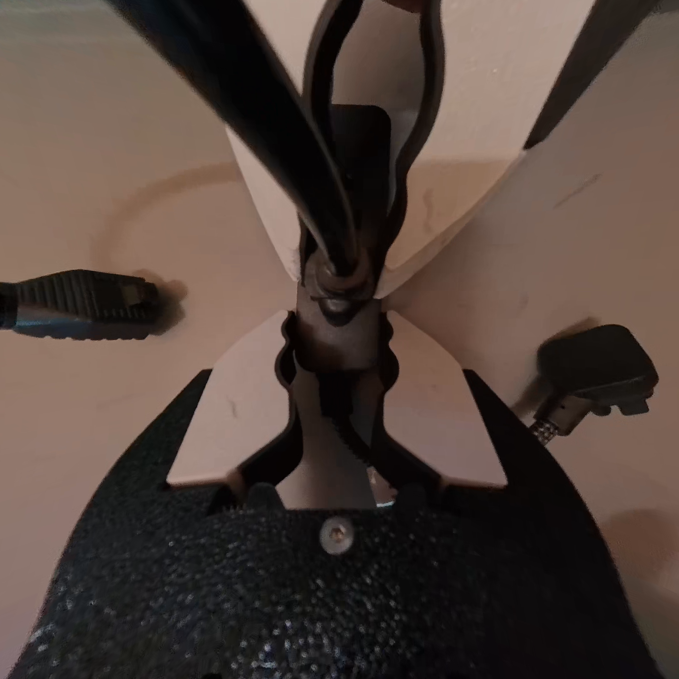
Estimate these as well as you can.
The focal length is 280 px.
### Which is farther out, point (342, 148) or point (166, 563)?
point (342, 148)

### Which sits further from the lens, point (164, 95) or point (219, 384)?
point (164, 95)

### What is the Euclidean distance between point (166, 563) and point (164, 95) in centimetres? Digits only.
20.3

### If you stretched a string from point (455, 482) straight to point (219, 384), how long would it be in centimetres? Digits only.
6.8

